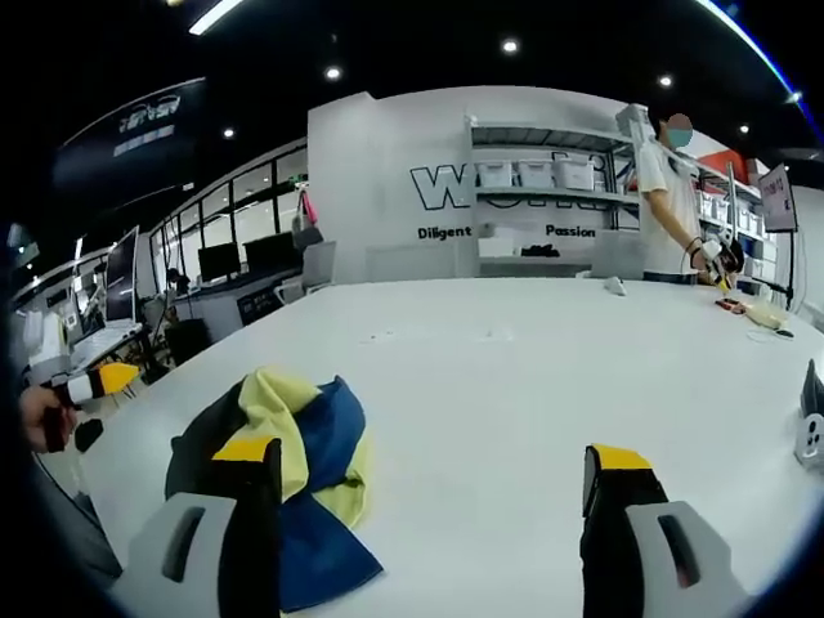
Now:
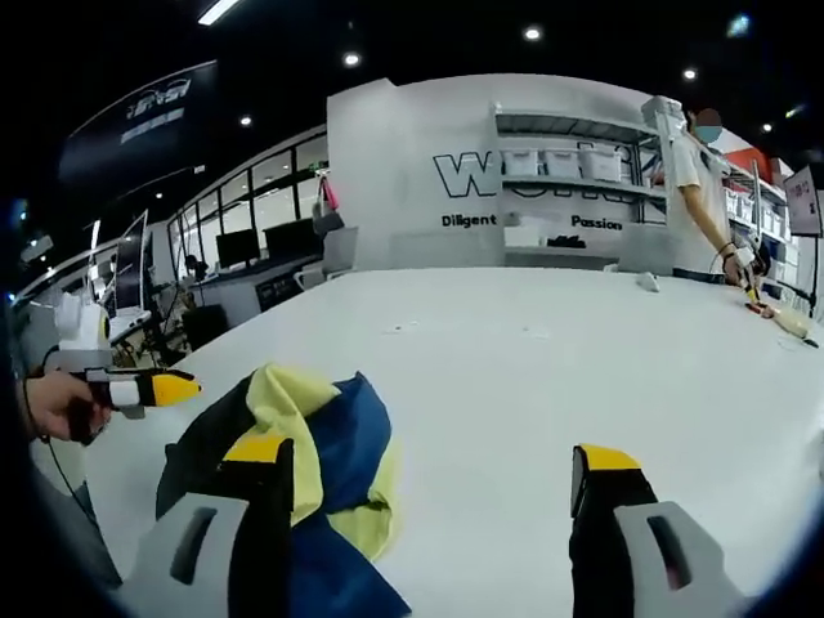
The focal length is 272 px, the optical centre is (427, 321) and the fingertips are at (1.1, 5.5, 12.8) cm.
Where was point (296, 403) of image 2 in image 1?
[284, 401]
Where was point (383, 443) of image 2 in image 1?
[358, 432]
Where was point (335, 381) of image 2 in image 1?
[317, 384]
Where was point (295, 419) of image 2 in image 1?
[283, 414]
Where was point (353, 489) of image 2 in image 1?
[333, 471]
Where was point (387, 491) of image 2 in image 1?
[362, 470]
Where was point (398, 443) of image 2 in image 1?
[371, 433]
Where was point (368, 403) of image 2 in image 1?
[345, 401]
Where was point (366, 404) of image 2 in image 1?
[343, 402]
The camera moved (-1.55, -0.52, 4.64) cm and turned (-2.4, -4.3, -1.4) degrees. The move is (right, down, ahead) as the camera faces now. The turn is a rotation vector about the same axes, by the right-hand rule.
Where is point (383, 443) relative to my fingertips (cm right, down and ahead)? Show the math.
Same point in image 1: (358, 432)
Lens distortion: small
Without the rotation = (358, 432) rotated by (2.4, 4.3, 1.4) degrees = (378, 416)
Parallax in y = 416 - 443 = -27 px
Pixels from centre = 416 - 321 = 95 px
Depth = (focal length * move down - pixels from centre * move ahead) / parallax = (272 * (-0.52) - 95 * 4.64) / (-27) = (-141.44 - 440.8) / (-27) = -582.24 / (-27) = 21.6 cm
Right of the camera ~ -3.8 cm
Down from the camera ~ 10.5 cm
From the fingertips = (right, down, depth) - fingertips = (-3.8, 10.5, 21.6) - (1.1, 5.5, 12.8) = (-4.9, 5.0, 8.8) cm
If I closed now, would that point be between the fingertips? no
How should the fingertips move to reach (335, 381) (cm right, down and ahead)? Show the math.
Same point in image 1: (317, 384)
Lens distortion: too large to triangulate
Estimated depth ~ 34.9 cm
Right of the camera ~ -12.5 cm
Down from the camera ~ 8.2 cm
From the fingertips = (right, down, depth) - fingertips = (-12.5, 8.2, 34.9) - (1.1, 5.5, 12.8) = (-13.6, 2.7, 22.1) cm
If I closed now, would that point be between the fingertips? no
